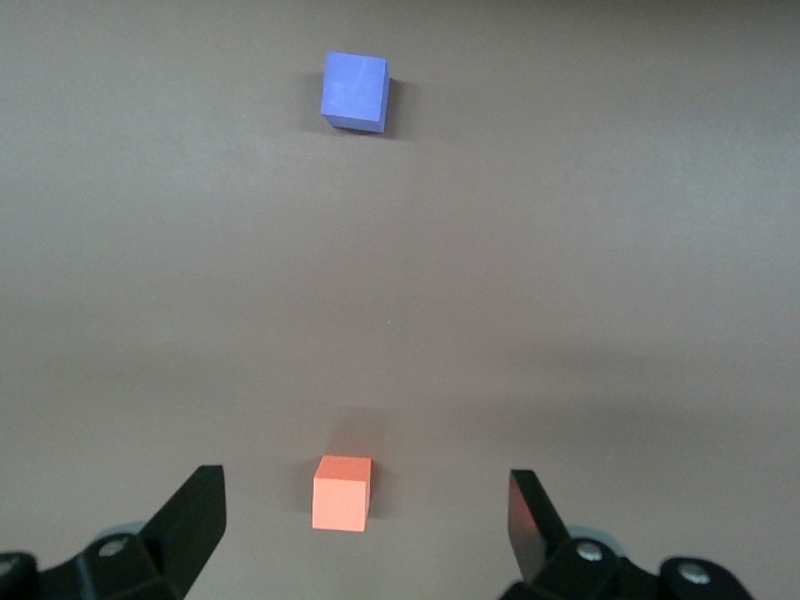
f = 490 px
A graduated filter darkens the photo progressively toward its top edge. Which of the purple block @ 356,91 or the orange block @ 341,493 gets darkened more? the purple block
Cropping slivers off the image's upper edge, which object is lost sooner, the purple block @ 356,91 or the orange block @ 341,493? the purple block
